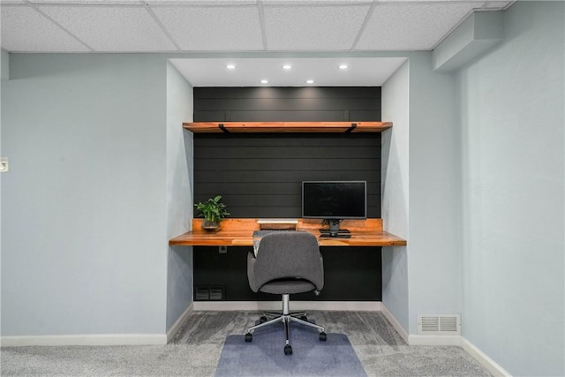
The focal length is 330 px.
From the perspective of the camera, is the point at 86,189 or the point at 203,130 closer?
the point at 86,189

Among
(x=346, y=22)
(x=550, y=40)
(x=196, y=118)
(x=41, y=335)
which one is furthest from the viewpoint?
(x=196, y=118)

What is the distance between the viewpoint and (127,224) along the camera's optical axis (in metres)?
2.71

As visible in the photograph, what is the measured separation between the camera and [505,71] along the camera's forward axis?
2115mm

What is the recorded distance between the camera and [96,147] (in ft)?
8.95

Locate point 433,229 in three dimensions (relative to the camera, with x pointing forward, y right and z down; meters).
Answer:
(2.69, 1.24, 0.34)

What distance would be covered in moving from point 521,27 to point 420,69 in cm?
80

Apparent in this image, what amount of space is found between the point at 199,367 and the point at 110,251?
119cm

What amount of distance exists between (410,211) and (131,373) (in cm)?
240

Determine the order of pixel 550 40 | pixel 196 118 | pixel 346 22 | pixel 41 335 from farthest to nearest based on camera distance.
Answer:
pixel 196 118
pixel 41 335
pixel 346 22
pixel 550 40

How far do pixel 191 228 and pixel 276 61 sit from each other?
184cm

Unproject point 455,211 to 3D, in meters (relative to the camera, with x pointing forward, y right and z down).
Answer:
(2.68, 1.41, 0.19)

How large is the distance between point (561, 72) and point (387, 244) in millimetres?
1569

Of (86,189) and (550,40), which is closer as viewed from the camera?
(550,40)

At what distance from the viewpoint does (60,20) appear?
7.22 feet

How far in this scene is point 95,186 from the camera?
8.93 feet

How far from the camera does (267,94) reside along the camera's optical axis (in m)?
3.46

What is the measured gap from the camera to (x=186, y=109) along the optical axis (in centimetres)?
325

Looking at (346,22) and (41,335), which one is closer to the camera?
(346,22)

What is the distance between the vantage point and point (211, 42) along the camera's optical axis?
2.54m

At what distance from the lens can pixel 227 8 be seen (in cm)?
205

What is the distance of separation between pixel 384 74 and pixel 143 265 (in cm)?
275

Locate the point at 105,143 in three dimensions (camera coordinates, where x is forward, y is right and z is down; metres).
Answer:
(2.73, -1.47, -0.37)
